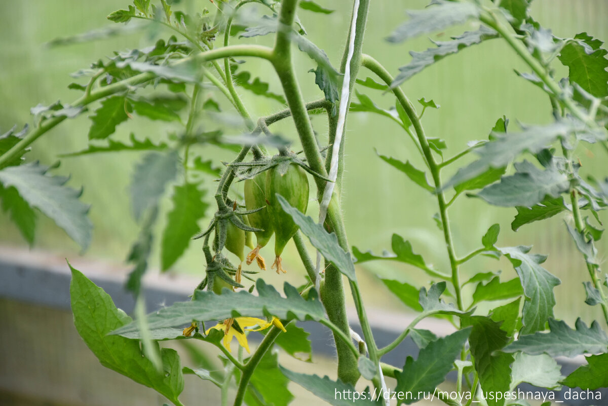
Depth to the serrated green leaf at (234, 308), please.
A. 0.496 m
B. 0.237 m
B
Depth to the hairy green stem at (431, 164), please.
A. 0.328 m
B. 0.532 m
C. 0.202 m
A
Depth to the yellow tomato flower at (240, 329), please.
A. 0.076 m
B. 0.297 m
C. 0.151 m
B
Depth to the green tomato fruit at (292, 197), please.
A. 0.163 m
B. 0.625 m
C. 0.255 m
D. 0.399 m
C
